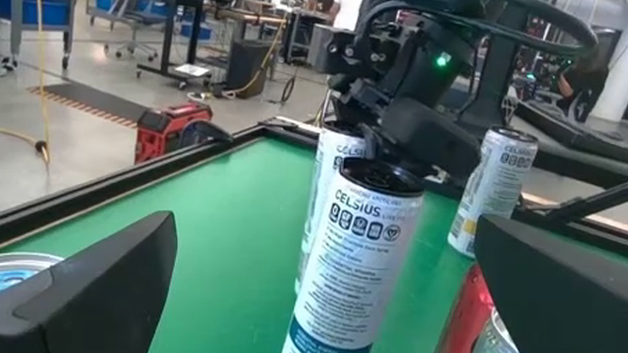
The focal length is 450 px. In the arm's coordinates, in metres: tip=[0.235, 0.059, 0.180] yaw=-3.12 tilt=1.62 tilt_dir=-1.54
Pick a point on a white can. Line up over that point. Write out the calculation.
White can: at (373, 204)
Where the gripper would land: below the image
Error right in the image ≈ 0.046 m
Error up in the image ≈ 0.124 m
Image right, in the arm's axes = (cos(yaw), sin(yaw)) = (cos(-3.12), sin(-3.12)) = (-1.000, -0.022)
Image up, in the arm's axes = (-sin(yaw), cos(yaw)) = (0.022, -1.000)
Move = error right × image right + error up × image up = 0.046 × (-1.000, -0.022) + 0.124 × (0.022, -1.000) = (-0.043, -0.125) m
New position = tip + move = (0.235, 0.059) + (-0.043, -0.125) = (0.192, -0.066) m
Distance to move = √((-0.043)² + (-0.125)²) = 0.132 m
Lined up before the move (within 0.02 m)? 0.132 ≥ 0.02, so no
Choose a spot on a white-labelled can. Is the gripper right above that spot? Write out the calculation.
White-labelled can: at (340, 144)
Where the gripper would land: below the image
Error right in the image ≈ 0.030 m
Error up in the image ≈ 0.176 m
Image right, in the arm's axes = (cos(yaw), sin(yaw)) = (cos(-3.12), sin(-3.12)) = (-1.000, -0.022)
Image up, in the arm's axes = (-sin(yaw), cos(yaw)) = (0.022, -1.000)
Move = error right × image right + error up × image up = 0.030 × (-1.000, -0.022) + 0.176 × (0.022, -1.000) = (-0.026, -0.177) m
New position = tip + move = (0.235, 0.059) + (-0.026, -0.177) = (0.209, -0.118) m
Distance to move = √((-0.026)² + (-0.177)²) = 0.179 m
Lined up (within 0.02 m)? 0.179 ≥ 0.02, so no
